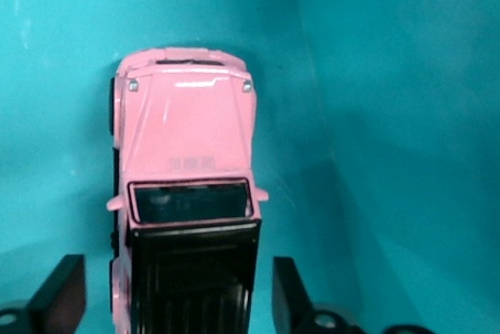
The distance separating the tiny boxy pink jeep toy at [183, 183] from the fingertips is 4.7 cm.
